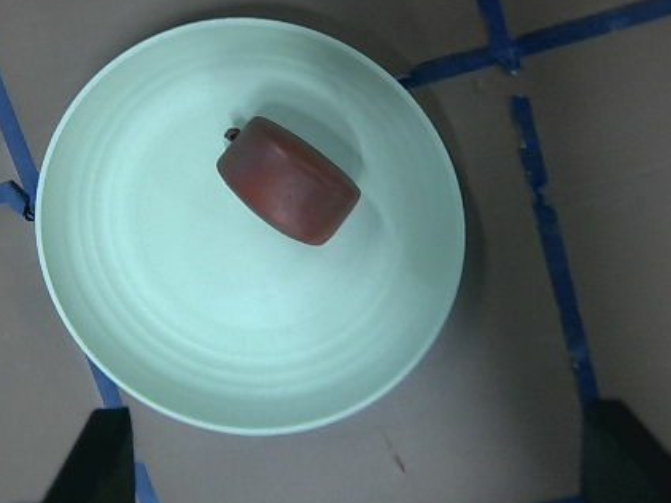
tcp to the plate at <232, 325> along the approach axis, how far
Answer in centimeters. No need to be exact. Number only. 21
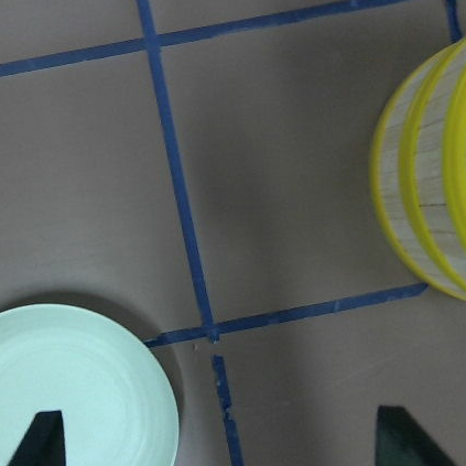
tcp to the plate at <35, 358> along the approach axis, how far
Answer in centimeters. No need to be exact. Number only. 25
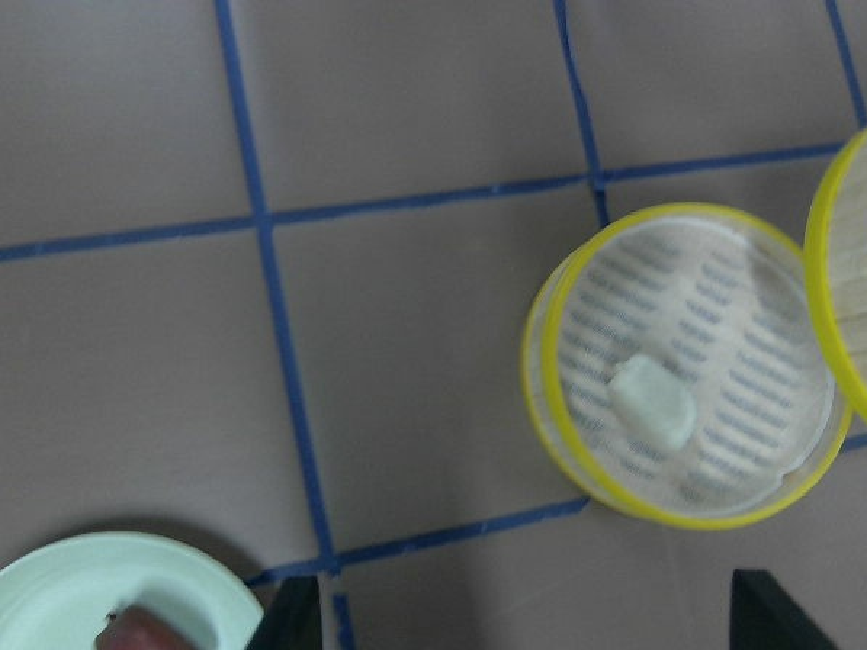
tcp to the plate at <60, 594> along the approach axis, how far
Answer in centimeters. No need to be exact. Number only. 24
